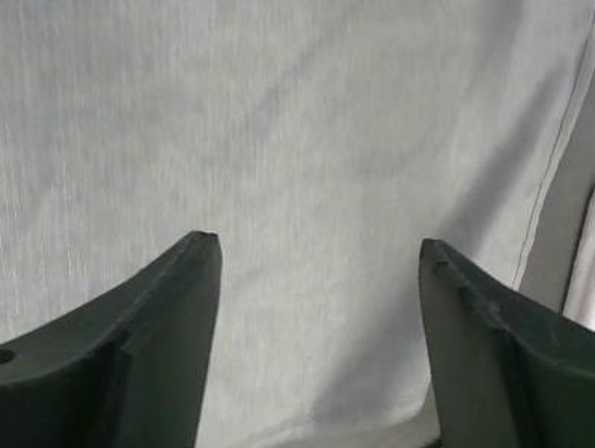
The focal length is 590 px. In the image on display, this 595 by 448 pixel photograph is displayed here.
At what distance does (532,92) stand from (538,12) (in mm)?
56

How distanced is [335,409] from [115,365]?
34.8 cm

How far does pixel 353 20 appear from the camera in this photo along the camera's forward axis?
30.0 centimetres

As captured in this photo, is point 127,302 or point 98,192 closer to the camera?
point 127,302

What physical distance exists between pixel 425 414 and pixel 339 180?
23.7cm

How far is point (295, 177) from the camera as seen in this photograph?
31.5cm

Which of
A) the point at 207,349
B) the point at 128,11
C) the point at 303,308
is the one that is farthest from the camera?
the point at 303,308

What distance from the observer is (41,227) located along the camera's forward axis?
25.0 cm

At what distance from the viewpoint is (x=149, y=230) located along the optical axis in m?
0.278

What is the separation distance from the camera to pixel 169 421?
4.18 inches

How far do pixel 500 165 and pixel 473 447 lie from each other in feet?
1.154

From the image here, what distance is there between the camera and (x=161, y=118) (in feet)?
0.855

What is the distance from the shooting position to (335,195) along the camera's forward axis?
33.7cm

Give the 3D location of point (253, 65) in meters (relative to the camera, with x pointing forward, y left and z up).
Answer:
(0.277, 0.021, 0.075)

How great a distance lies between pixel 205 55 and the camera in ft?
0.857

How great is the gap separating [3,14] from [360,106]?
180 millimetres

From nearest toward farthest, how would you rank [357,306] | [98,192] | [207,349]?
[207,349] → [98,192] → [357,306]

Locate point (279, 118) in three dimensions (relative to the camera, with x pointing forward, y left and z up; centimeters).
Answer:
(29.6, 0.9, 5.3)

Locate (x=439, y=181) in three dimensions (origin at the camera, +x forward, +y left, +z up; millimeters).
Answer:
(384, -93, 28)

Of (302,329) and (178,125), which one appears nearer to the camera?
(178,125)

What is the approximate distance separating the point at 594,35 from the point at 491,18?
128 mm

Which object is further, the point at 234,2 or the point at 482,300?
the point at 234,2

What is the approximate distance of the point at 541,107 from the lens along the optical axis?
0.423 meters
